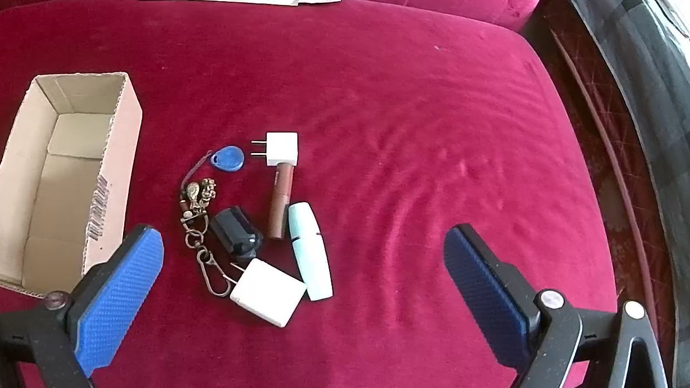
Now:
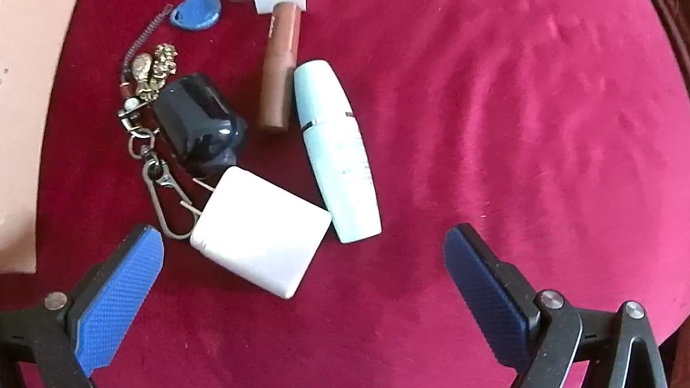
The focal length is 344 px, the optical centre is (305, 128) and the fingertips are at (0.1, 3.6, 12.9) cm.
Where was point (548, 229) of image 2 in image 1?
[443, 300]
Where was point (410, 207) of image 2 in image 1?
[352, 284]
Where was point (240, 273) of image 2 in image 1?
[255, 312]
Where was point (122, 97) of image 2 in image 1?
[182, 209]
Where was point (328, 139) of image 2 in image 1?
[306, 247]
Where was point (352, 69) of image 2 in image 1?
[322, 204]
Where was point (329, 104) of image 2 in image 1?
[308, 228]
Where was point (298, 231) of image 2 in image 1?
[290, 293]
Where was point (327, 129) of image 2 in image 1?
[305, 241]
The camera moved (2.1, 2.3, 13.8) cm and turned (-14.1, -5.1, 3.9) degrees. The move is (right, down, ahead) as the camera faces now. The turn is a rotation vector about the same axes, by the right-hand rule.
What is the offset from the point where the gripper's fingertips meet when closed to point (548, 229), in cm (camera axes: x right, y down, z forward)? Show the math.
Same point in image 1: (443, 300)
Lens distortion: too large to triangulate
Depth: about 16.3 cm
Right of the camera: about 14.6 cm
Down from the camera: about 6.1 cm
Offset = (right, down, depth) - fingertips = (14.6, 6.1, 16.3) - (0.1, 3.6, 12.9) = (14.5, 2.5, 3.4) cm
If I closed now, would that point be between the fingertips? no
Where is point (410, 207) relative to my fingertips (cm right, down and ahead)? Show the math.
Same point in image 1: (352, 284)
Lens distortion: small
Without the rotation = (352, 284) rotated by (14.1, 5.1, -3.9) degrees = (386, 188)
Parallax in x = 386 - 410 = -24 px
Pixels from centre = 386 - 305 = 81 px
Depth = (focal length * move right - pixels from centre * move ahead) / parallax = (344 * 2.1 - 81 * 13.8) / (-24) = (722.4 - 1117.8) / (-24) = -395.4 / (-24) = 16.5 cm
Right of the camera: about 5.3 cm
Down from the camera: about 4.0 cm
Offset = (right, down, depth) - fingertips = (5.3, 4.0, 16.5) - (0.1, 3.6, 12.9) = (5.2, 0.4, 3.6) cm
If I closed now, would that point be between the fingertips? no
